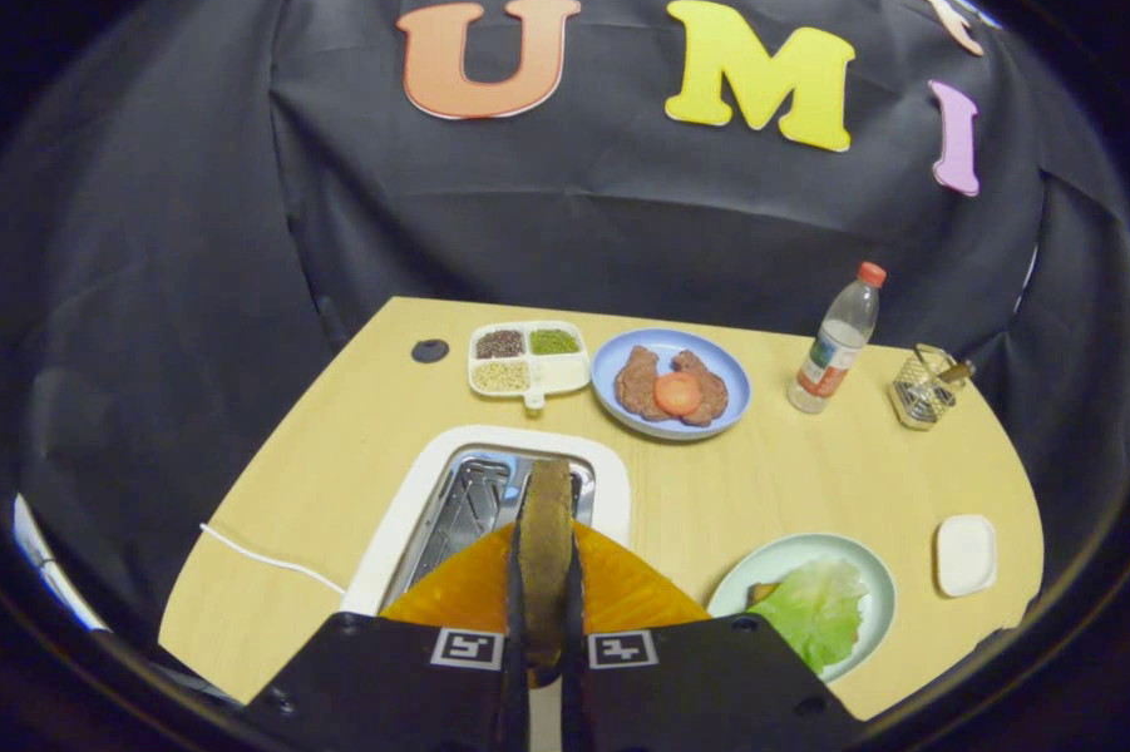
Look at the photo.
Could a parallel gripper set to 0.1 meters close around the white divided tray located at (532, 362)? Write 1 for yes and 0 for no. 0
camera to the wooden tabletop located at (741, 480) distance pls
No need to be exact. The wooden tabletop located at (741, 480) sits about 37 centimeters away.
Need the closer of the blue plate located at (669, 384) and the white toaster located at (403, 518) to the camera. That would be the white toaster.
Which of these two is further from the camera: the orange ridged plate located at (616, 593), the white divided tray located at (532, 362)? It would be the white divided tray.
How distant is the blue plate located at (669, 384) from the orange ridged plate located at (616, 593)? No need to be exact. It comes to 40 centimeters.
